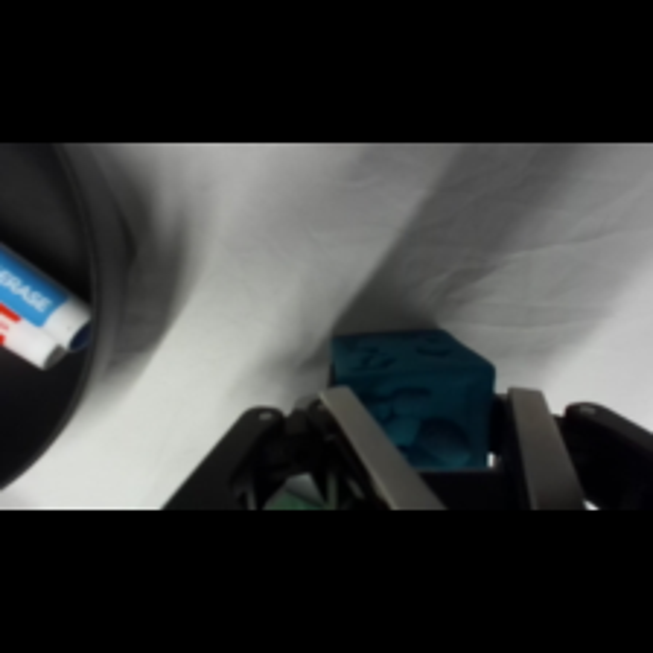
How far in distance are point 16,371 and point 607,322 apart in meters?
0.275

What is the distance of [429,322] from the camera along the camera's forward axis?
0.168 meters

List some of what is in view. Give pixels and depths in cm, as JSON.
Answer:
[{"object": "single marker", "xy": [33, 310], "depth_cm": 13.0}]

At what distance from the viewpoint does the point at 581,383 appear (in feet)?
0.590

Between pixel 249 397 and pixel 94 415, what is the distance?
2.93 inches

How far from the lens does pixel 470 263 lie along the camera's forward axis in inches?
6.41

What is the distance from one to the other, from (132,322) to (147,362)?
20 mm

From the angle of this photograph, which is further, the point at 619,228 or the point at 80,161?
the point at 619,228

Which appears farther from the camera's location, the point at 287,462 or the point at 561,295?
the point at 561,295

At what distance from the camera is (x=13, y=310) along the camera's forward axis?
0.132m

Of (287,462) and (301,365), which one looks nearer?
(287,462)

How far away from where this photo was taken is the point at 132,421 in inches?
6.75

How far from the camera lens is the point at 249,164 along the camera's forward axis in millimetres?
148

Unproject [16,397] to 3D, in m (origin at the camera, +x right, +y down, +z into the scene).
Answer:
(-0.130, 0.028, 0.147)

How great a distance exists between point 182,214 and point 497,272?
144mm

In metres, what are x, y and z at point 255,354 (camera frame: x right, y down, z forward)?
(-0.034, 0.011, 0.167)

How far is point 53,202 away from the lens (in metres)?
0.145

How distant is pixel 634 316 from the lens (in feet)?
0.568
